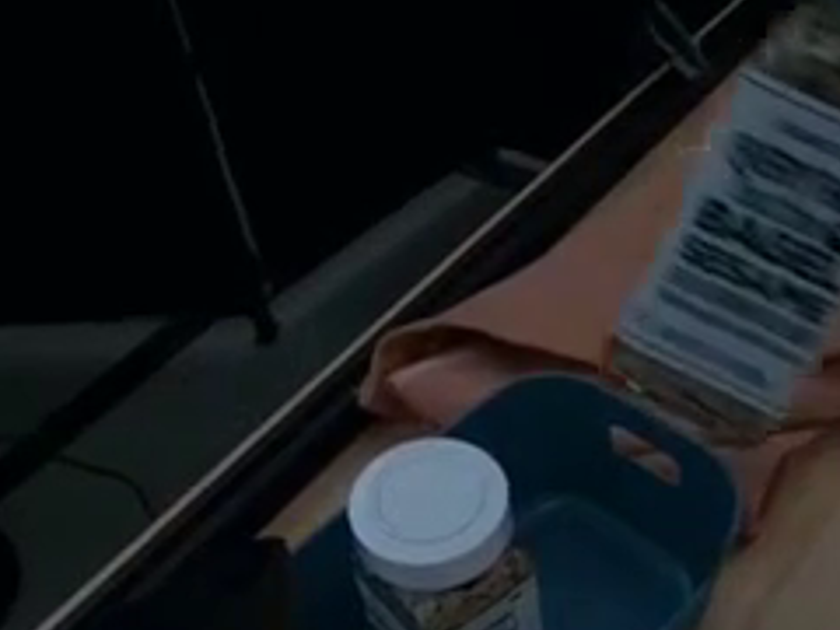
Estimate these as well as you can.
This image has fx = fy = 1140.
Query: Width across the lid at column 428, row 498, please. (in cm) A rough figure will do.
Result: 4 centimeters.
